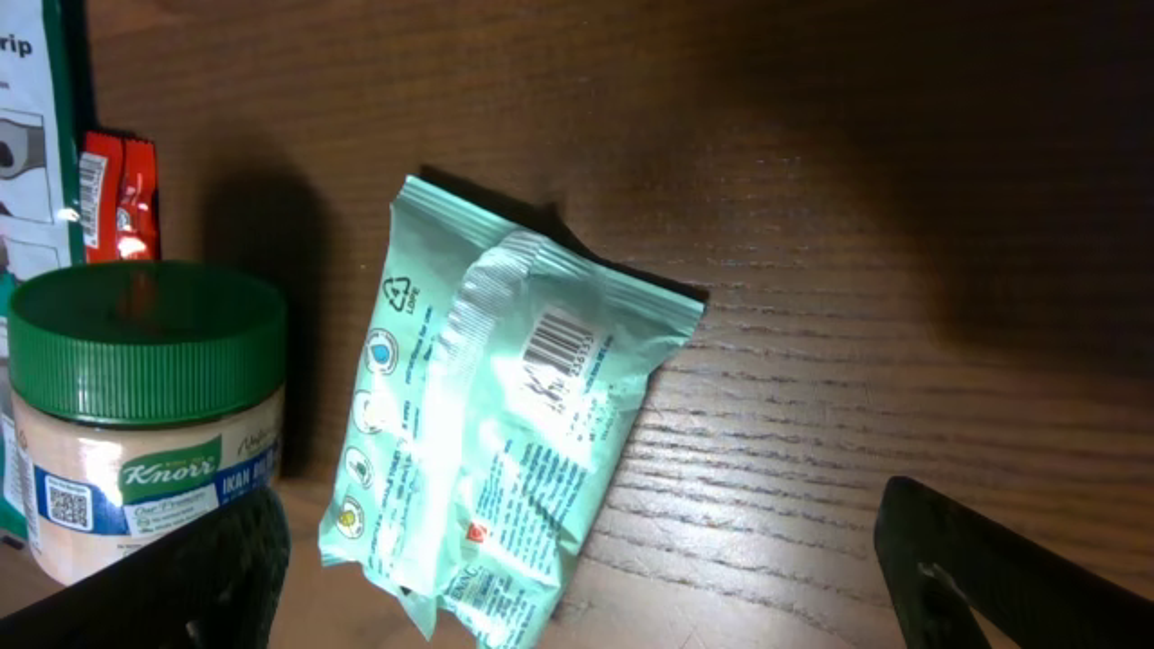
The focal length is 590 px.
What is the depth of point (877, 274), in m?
0.126
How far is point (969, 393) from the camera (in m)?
0.125
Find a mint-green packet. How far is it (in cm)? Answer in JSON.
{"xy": [518, 343], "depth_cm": 14.3}
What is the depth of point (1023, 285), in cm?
11.6
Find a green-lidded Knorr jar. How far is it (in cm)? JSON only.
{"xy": [146, 339], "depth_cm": 14.6}
